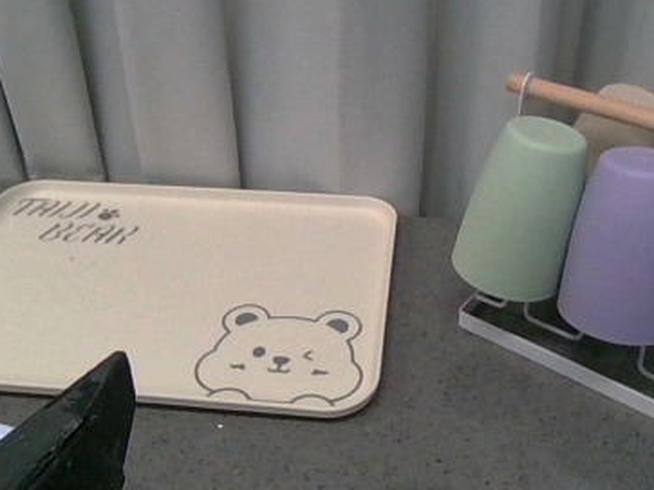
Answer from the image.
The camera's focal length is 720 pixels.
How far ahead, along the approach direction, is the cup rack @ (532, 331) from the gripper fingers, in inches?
13
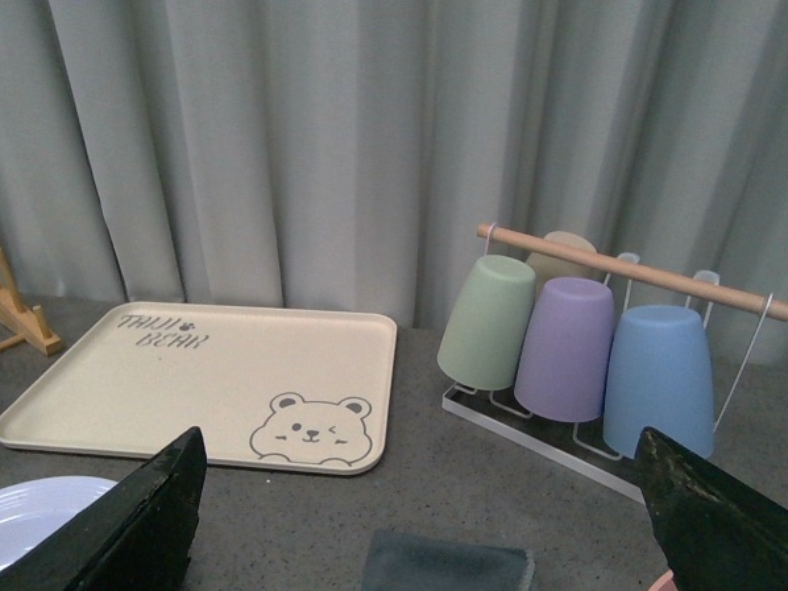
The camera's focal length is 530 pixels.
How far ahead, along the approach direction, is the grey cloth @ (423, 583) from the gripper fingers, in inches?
6
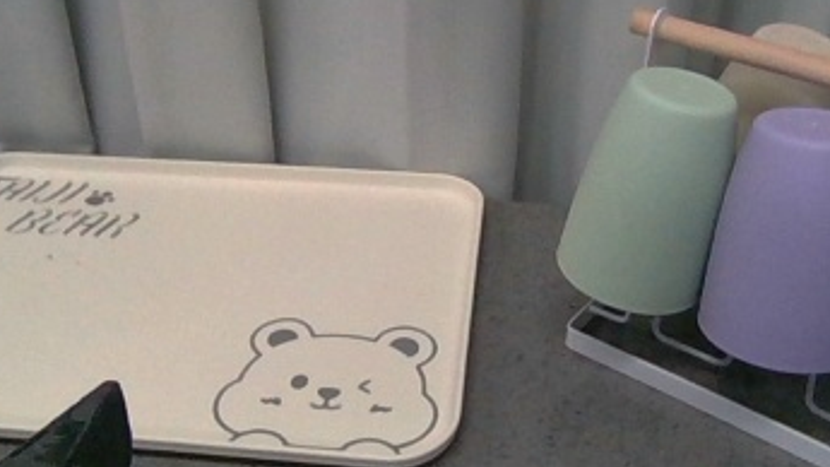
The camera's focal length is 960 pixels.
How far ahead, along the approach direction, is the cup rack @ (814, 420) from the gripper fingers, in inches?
11
